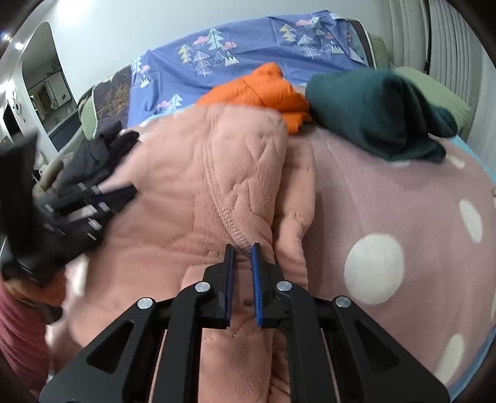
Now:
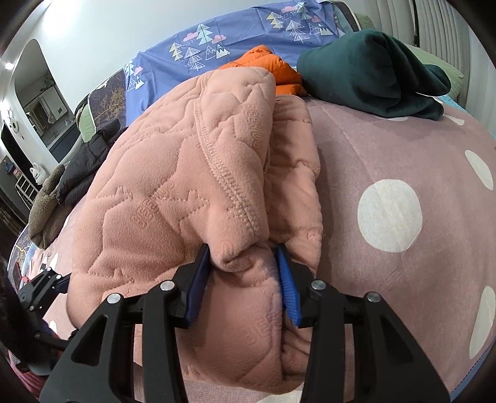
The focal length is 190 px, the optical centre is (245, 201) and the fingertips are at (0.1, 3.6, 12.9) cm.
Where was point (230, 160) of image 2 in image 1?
[249, 234]
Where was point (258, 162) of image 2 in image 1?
[270, 233]
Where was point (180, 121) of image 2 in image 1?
[190, 167]
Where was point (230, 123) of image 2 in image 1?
[246, 190]
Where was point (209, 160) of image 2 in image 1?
[229, 229]
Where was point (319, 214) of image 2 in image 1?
[304, 269]
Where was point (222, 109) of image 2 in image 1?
[236, 168]
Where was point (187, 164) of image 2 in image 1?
[205, 227]
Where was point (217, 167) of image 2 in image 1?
[238, 238]
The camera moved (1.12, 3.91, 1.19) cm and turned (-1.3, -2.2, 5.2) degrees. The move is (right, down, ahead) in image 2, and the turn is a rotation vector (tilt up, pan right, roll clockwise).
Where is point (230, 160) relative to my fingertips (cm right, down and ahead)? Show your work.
In image 1: (249, 234)
Lens distortion: small
With the camera's turn undone = (249, 234) rotated by (1.3, 2.2, -5.2) degrees = (259, 229)
Disparity in y = 229 - 160 = 69 px
Pixels from centre = 229 - 201 = 28 px
Depth = (focal length * move down - pixels from centre * move ahead) / disparity = (190 * 3.91 - 28 * 1.19) / 69 = (742.9 - 33.32) / 69 = 709.58 / 69 = 10.3 cm
Right of the camera = (x - centre x) * depth / focal length = (230 - 245) * 10.3 / 190 = -0.8 cm
Down from the camera = (y - centre y) * depth / focal length = (160 - 201) * 10.3 / 190 = -2.2 cm
Offset = (right, down, depth) - fingertips = (-0.8, -2.2, 10.3) - (0.1, 3.6, 12.9) = (-0.9, -5.8, -2.6) cm
Between the fingers? no
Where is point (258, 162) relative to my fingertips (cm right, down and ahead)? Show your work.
In image 1: (270, 233)
Lens distortion: small
With the camera's turn undone = (270, 233) rotated by (1.3, 2.2, -5.2) degrees = (280, 226)
Disparity in y = 226 - 162 = 64 px
Pixels from centre = 226 - 201 = 25 px
Depth = (focal length * move down - pixels from centre * move ahead) / disparity = (190 * 3.91 - 25 * 1.19) / 64 = (742.9 - 29.75) / 64 = 713.15 / 64 = 11.1 cm
Right of the camera = (x - centre x) * depth / focal length = (258 - 245) * 11.1 / 190 = 0.8 cm
Down from the camera = (y - centre y) * depth / focal length = (162 - 201) * 11.1 / 190 = -2.3 cm
Offset = (right, down, depth) - fingertips = (0.8, -2.3, 11.1) - (0.1, 3.6, 12.9) = (0.7, -5.9, -1.8) cm
Between the fingers? no
